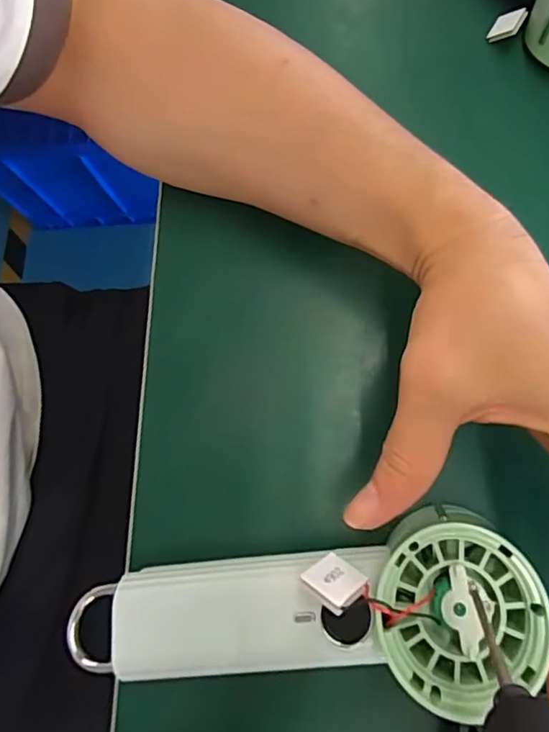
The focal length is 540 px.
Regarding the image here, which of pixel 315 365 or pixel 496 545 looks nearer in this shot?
pixel 496 545

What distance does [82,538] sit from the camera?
43.6 cm

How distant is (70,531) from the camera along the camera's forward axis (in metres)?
0.44

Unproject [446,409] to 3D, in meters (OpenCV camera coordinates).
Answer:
(0.063, 0.014, 0.196)

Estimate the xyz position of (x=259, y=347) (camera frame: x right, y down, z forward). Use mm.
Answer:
(-7, -14, 300)

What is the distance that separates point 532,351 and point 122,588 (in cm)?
20.0

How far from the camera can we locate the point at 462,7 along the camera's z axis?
0.31m

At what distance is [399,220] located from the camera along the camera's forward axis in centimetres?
21.5

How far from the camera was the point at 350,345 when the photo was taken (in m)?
0.29

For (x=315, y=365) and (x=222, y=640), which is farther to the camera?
(x=315, y=365)

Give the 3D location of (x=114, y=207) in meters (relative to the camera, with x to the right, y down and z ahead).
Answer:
(-0.314, -0.324, 1.059)

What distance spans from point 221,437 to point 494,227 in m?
0.17

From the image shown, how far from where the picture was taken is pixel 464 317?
18.7 cm

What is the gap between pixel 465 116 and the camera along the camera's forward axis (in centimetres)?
32.9

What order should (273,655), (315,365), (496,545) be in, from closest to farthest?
(496,545) → (273,655) → (315,365)

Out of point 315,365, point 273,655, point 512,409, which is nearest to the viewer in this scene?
point 512,409

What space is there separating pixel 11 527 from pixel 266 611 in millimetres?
203

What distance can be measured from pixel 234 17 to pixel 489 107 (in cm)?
18.4

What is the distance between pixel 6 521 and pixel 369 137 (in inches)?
12.36

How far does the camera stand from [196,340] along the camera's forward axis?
300mm

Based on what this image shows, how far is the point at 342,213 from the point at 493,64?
0.19 meters

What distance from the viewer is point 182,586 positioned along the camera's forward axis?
25.9 cm

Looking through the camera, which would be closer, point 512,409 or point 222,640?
point 512,409
